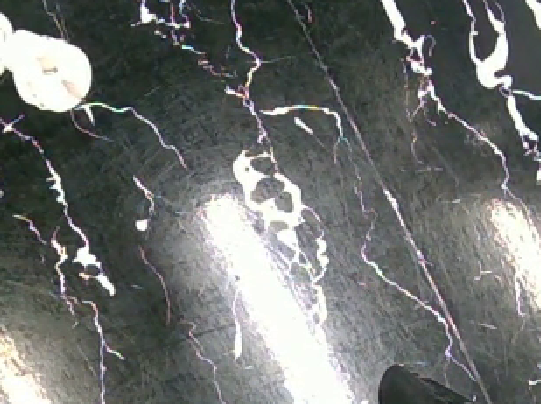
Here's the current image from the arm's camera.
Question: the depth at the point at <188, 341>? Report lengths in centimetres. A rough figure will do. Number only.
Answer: 32

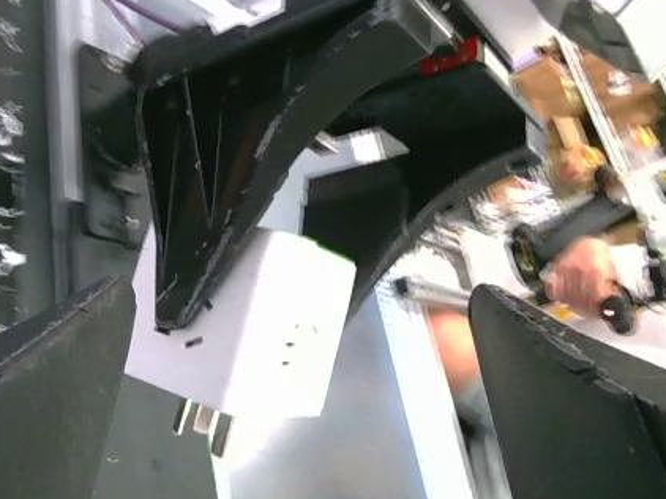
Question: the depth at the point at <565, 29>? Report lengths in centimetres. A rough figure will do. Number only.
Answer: 18

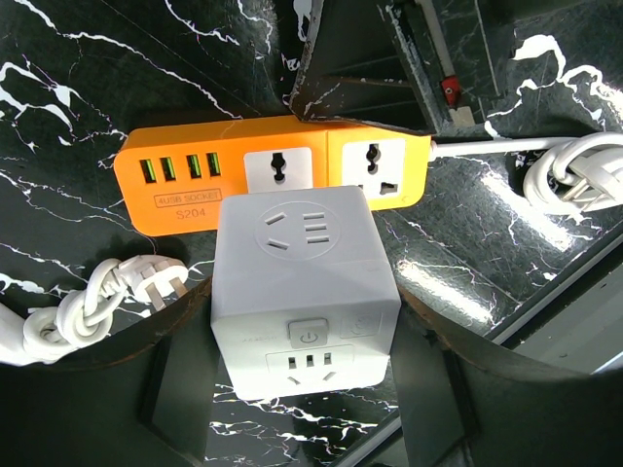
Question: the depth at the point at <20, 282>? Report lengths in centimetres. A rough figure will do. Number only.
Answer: 24

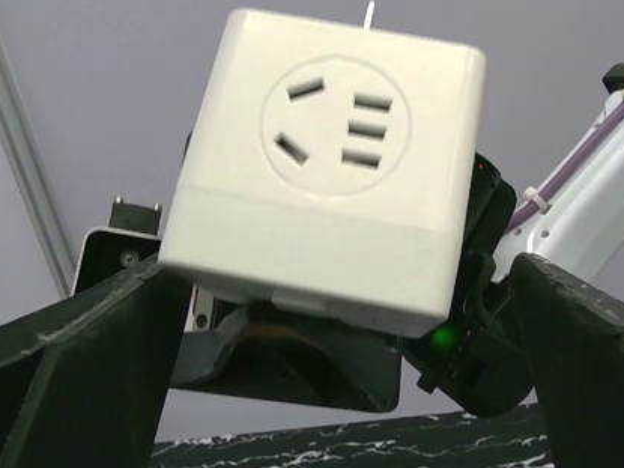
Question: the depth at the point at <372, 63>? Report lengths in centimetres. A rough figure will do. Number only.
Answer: 12

